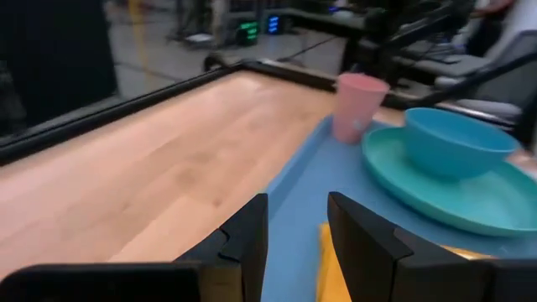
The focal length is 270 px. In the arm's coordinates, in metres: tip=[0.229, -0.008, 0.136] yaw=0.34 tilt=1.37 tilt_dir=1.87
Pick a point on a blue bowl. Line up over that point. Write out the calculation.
Blue bowl: pixel (457, 146)
Spot straight below the gripper: below the image
Gap right in the image ≈ 0.245 m
Gap up in the image ≈ 0.218 m
Image right, in the arm's axes = (cos(yaw), sin(yaw)) = (cos(0.34), sin(0.34)) = (0.943, 0.333)
Image up, in the arm's axes = (-sin(yaw), cos(yaw)) = (-0.333, 0.943)
Move = gap right × image right + gap up × image up = 0.245 × (0.943, 0.333) + 0.218 × (-0.333, 0.943) = (0.158, 0.287) m
Goal = tip + move = (0.229, -0.008) + (0.158, 0.287) = (0.387, 0.279) m
Distance to move = √(0.158² + 0.287²) = 0.328 m
Already lined up (within 0.02 m)? 0.328 ≥ 0.02, so no
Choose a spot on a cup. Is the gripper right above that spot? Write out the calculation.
Cup: pixel (362, 91)
Spot straight below the gripper: below the image
Gap right in the image ≈ 0.146 m
Gap up in the image ≈ 0.337 m
Image right, in the arm's axes = (cos(yaw), sin(yaw)) = (cos(0.34), sin(0.34)) = (0.943, 0.333)
Image up, in the arm's axes = (-sin(yaw), cos(yaw)) = (-0.333, 0.943)
Move = gap right × image right + gap up × image up = 0.146 × (0.943, 0.333) + 0.337 × (-0.333, 0.943) = (0.025, 0.366) m
Goal = tip + move = (0.229, -0.008) + (0.025, 0.366) = (0.254, 0.358) m
Distance to move = √(0.025² + 0.366²) = 0.367 m
Lined up (within 0.02 m)? 0.367 ≥ 0.02, so no
